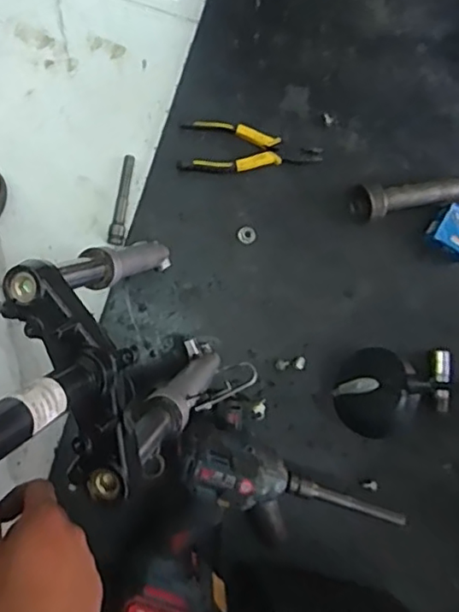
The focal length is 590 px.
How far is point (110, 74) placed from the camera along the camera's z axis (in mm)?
816

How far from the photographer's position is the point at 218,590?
2.480ft

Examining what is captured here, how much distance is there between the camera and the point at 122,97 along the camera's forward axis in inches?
32.19

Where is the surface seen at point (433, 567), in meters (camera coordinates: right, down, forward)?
(0.227, 0.301, 0.851)

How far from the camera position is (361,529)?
2.907 feet

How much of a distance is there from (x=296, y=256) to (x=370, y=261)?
0.105 m

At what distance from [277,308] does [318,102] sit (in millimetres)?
311

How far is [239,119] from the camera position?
85.3cm

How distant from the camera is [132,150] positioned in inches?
32.28

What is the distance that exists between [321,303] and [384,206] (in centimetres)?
15.5

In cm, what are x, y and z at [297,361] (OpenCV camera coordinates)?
(7.8, 6.5, 84.8)

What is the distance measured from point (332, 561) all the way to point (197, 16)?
30.76 inches

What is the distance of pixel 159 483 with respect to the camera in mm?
809

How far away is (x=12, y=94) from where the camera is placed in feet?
2.533

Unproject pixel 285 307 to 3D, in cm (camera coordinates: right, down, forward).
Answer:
(6.8, -0.7, 86.4)

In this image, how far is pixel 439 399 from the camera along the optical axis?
2.908ft

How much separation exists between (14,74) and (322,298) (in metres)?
0.546

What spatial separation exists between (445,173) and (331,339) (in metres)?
0.298
